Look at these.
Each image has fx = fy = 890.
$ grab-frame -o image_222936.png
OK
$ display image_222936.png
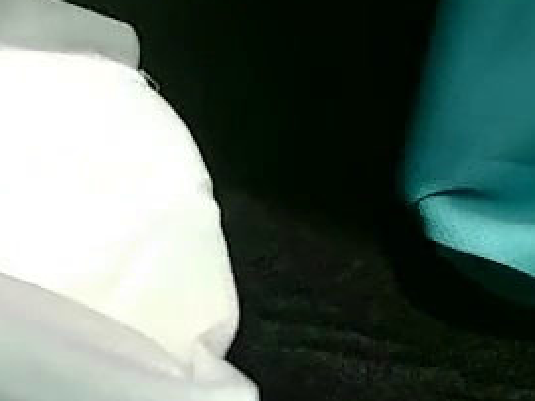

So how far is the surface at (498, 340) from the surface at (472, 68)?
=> 0.082 m.
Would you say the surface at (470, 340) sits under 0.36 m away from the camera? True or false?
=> True.
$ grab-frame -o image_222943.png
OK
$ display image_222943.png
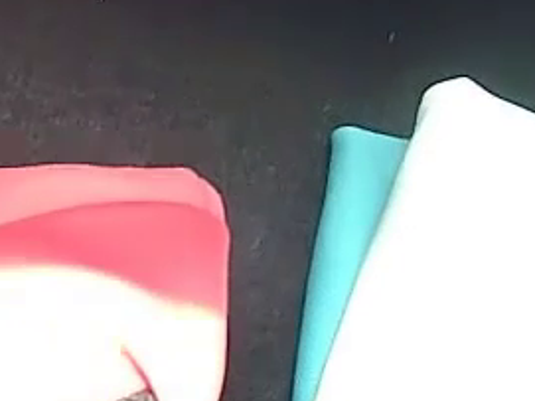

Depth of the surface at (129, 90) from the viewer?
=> 0.268 m.
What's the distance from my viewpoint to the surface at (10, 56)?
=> 0.263 m.
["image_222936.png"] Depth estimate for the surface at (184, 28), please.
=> 0.243 m.
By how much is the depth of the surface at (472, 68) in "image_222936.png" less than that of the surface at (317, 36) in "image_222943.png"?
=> 0.054 m.
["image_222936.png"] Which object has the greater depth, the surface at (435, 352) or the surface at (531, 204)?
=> The surface at (435, 352).
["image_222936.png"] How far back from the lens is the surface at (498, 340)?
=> 0.262 m.
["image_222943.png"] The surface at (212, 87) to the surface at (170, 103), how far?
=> 0.014 m.
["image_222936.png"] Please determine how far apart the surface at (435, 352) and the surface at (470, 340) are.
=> 0.011 m.
